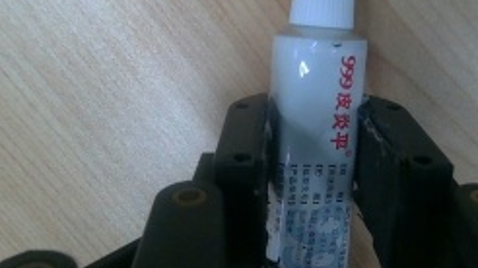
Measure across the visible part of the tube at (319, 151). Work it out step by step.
Real size ≈ 1.6 cm
Opposite edges: (276, 148), (353, 154)
Size in the image = √((353 - 276)² + (154 - 148)²) = 77 px
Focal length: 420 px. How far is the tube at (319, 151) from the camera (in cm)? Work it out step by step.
Distance = focal length × real size / size in the image = 420 × 1.6 / 77 = 8.7 cm
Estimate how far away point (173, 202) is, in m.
0.069
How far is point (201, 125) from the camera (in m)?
0.115
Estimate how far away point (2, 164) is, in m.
0.116
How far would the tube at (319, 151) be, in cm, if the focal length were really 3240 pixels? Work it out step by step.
Distance = focal length × real size / size in the image = 3240 × 1.6 / 77 = 67.3 cm
